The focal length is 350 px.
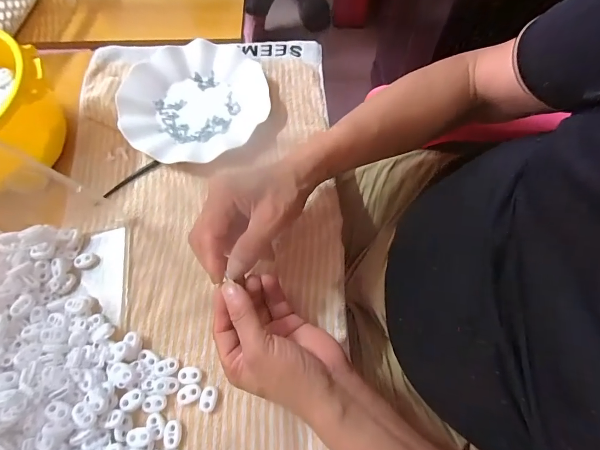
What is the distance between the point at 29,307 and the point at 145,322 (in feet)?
0.362

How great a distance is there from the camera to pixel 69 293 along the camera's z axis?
36.4 centimetres

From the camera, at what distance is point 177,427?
0.319m

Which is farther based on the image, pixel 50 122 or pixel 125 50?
pixel 125 50

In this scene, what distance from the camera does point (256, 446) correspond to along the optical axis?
1.043 ft

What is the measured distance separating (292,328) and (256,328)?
0.185 feet

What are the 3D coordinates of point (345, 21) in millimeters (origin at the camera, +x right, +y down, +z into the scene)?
(177, -788, 1351)

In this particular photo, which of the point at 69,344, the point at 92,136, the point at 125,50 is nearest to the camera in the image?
the point at 69,344

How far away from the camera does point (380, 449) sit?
25.9 cm

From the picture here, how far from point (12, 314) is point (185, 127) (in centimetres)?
26.8

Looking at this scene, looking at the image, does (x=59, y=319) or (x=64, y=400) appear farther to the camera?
(x=59, y=319)

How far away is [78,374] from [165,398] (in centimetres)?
8.0

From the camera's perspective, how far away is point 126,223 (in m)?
0.391

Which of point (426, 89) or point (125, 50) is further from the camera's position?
point (125, 50)

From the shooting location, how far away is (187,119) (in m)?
0.443

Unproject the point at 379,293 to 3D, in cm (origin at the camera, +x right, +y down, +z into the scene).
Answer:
(9.4, 8.1, 41.2)

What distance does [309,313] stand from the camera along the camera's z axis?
0.356 m

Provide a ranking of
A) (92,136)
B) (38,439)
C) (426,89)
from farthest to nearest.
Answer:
(92,136) > (426,89) > (38,439)

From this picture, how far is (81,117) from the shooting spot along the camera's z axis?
1.489 ft

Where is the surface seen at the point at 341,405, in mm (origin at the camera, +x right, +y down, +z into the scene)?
(32, 138, 267)

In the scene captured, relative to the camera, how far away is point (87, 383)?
0.315 metres

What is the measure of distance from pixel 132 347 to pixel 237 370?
0.118 m

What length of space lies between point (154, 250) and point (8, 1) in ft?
1.408
